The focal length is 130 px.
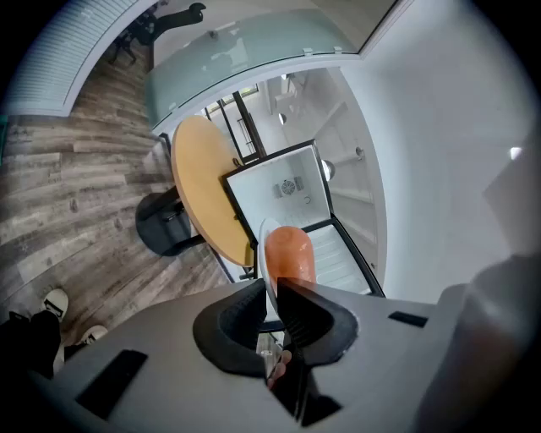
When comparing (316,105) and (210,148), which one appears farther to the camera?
(316,105)

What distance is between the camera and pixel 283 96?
340.4 cm

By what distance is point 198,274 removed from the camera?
3.509 feet

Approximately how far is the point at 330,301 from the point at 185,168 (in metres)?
0.485

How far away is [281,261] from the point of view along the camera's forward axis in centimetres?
10.9

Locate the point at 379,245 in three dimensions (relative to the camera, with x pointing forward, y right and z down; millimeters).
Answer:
(1576, 1659, 476)

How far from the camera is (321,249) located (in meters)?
0.517

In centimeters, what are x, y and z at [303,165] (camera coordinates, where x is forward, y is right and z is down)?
(73.3, 19.2, -30.0)

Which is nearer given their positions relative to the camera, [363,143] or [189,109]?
[189,109]

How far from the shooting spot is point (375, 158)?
1.119 m

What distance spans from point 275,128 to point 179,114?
3827mm

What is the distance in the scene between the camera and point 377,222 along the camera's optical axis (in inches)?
59.30

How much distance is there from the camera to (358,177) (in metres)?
2.988

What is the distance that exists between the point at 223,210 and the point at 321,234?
464 millimetres

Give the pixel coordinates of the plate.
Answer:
(263, 254)

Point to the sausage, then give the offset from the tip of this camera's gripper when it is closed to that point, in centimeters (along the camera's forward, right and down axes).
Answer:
[289,254], offset (-0.1, 0.8, -1.8)

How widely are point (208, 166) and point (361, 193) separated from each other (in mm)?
3942

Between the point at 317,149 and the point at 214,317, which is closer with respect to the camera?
the point at 214,317

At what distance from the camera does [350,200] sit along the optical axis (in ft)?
11.980
